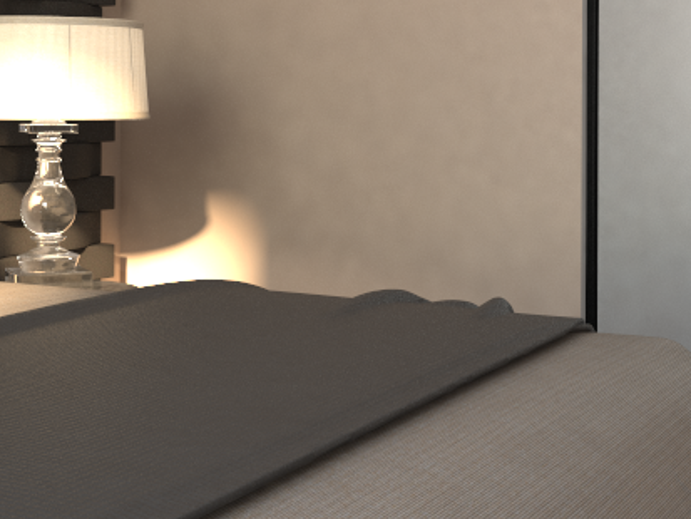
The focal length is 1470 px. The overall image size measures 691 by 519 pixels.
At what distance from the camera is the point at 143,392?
59.4 inches

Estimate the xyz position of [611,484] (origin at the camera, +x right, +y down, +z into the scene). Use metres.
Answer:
(0.28, 0.23, 1.54)

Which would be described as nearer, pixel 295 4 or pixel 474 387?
pixel 474 387

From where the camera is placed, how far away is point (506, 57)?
3.96 meters

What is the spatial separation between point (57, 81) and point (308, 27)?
3.73ft

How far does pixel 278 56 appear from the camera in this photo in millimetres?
4279

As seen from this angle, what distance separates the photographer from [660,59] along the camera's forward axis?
3822mm

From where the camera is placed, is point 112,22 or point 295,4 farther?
point 295,4

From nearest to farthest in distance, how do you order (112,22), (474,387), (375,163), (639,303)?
1. (474,387)
2. (112,22)
3. (639,303)
4. (375,163)

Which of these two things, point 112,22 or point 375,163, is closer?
point 112,22

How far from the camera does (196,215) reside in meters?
4.45

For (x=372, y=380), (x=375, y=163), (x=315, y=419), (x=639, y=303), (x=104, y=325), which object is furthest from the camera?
(x=375, y=163)

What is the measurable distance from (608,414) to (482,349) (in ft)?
0.61

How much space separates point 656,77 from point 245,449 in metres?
2.75

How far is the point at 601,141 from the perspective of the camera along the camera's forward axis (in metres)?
3.92

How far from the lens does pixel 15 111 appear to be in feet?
10.6

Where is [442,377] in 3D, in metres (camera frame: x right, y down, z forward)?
(0.11, 0.13, 1.67)

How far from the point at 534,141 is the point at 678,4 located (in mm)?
532

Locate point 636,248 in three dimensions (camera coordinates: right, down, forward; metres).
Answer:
(0.78, -0.03, 3.90)

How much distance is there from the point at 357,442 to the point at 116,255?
321 centimetres

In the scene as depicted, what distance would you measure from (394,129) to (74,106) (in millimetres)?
1135

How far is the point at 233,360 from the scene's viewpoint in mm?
1681

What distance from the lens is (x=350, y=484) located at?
1.32 metres
